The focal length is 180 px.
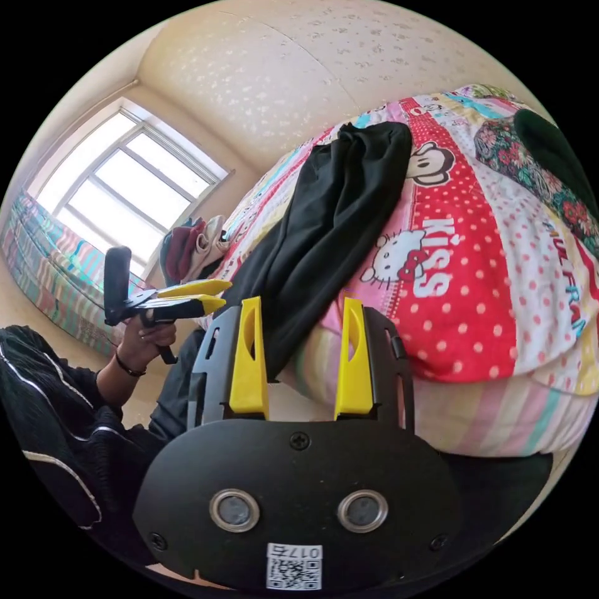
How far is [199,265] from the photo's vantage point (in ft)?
2.54

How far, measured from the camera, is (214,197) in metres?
1.69

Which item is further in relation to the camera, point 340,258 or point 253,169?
point 253,169

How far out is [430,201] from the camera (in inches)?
8.01

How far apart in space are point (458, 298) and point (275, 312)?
0.773 feet

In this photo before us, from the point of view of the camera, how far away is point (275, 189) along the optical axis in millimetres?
840

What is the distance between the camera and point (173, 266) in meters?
0.71

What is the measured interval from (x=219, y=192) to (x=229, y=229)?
3.609ft

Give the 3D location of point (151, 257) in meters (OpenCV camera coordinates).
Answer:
(-1.581, -0.459, 1.459)

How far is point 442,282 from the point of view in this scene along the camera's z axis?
0.14 m

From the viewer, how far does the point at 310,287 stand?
24.8cm

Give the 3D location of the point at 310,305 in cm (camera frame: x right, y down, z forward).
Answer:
(1.4, 0.8, 23.0)

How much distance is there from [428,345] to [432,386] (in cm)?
3.8

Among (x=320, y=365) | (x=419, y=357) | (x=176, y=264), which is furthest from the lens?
(x=176, y=264)

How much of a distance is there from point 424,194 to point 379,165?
13.9 centimetres

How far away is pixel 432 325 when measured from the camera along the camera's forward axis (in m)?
0.13

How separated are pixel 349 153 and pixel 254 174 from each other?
7.020 feet

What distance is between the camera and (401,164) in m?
0.28

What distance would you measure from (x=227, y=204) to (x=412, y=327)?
222.5 centimetres

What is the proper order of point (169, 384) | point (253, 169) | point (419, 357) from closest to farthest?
point (419, 357)
point (169, 384)
point (253, 169)

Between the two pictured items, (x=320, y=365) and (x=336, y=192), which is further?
(x=336, y=192)

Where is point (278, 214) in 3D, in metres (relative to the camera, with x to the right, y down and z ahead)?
(-0.073, -0.302, 0.580)
